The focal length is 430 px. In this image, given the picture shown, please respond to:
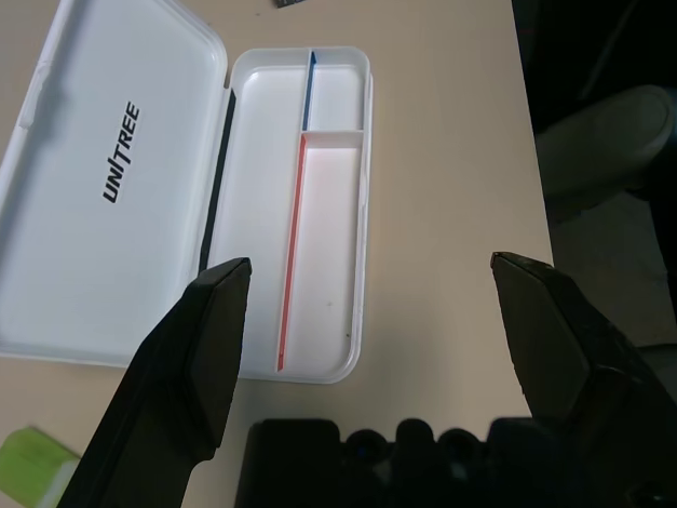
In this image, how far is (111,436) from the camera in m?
0.067

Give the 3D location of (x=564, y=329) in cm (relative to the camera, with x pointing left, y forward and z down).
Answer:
(-4.5, 8.4, 1.5)

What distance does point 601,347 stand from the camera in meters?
0.078

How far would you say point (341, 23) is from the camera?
0.934 ft

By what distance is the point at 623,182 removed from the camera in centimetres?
38.7

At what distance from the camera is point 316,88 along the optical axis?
26.6 centimetres

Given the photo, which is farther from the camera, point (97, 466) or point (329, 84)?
point (329, 84)

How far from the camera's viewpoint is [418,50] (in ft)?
0.895

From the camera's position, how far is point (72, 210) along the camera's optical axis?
17.6 cm

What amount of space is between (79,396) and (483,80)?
0.286 metres

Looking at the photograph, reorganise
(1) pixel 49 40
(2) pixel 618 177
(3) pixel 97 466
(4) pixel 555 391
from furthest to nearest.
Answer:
1. (2) pixel 618 177
2. (1) pixel 49 40
3. (4) pixel 555 391
4. (3) pixel 97 466

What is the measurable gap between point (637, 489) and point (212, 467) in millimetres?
179

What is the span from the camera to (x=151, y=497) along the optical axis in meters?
0.073

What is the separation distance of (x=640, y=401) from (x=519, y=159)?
0.196 metres

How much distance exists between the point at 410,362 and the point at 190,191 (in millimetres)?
145

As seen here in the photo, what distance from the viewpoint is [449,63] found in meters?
0.267

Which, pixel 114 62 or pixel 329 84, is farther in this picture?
pixel 329 84

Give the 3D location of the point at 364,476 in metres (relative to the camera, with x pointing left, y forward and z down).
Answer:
(-0.004, 0.061, 0.032)

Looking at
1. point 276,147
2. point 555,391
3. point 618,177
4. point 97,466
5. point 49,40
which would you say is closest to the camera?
point 97,466

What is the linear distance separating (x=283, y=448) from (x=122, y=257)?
15.8 centimetres

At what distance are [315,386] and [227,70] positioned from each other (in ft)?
0.675

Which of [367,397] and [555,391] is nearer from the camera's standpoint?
[555,391]

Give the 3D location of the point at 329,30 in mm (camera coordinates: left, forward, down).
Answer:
(6, 283, -149)
